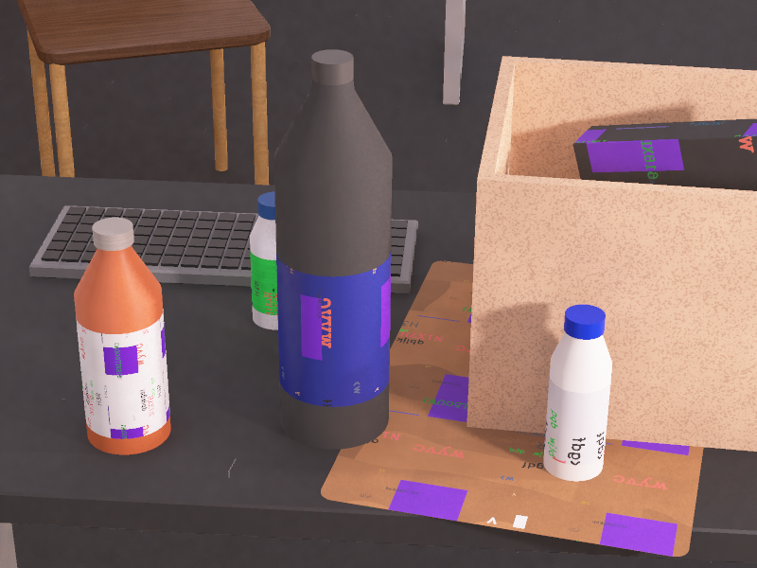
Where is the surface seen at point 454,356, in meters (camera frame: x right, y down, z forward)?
(0.066, 0.063, 1.376)

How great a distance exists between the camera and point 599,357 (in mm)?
1173

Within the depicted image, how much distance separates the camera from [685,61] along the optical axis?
4153 mm

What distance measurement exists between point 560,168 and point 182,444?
43.2cm

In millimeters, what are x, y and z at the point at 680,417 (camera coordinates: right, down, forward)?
(238, 105, 1248)

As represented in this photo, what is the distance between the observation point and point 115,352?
1.198 metres

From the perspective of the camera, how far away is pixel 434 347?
4.556ft

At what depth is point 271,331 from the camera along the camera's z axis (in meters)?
1.411

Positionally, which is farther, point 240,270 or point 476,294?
point 240,270

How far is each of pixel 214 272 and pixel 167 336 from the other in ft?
0.332

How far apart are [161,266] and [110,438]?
285mm

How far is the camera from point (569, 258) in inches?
47.07

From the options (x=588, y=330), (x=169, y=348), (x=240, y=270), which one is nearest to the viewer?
(x=588, y=330)

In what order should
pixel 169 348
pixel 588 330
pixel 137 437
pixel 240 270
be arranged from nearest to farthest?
pixel 588 330 < pixel 137 437 < pixel 169 348 < pixel 240 270

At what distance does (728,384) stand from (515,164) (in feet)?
1.034

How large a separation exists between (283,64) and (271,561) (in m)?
2.025

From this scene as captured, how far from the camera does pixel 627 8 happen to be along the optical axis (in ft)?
14.805

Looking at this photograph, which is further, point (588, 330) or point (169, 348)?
point (169, 348)

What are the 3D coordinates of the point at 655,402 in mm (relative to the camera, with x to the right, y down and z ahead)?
(217, 93, 1245)

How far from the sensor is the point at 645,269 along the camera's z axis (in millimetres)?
1191

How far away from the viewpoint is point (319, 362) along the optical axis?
1214 millimetres

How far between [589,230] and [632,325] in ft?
0.285
